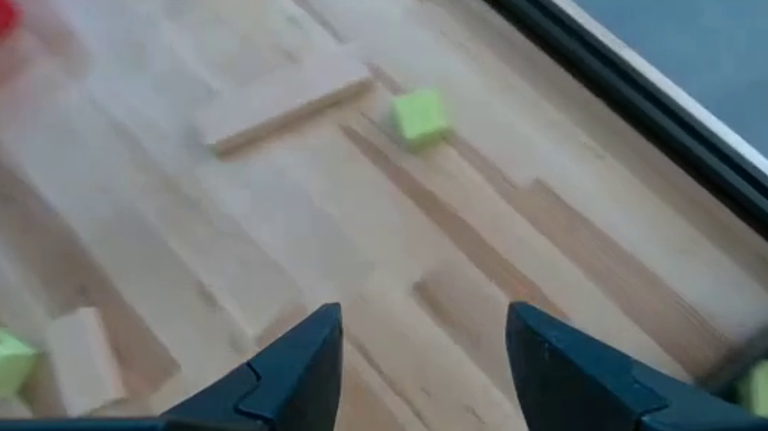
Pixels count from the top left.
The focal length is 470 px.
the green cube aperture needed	3.3 cm
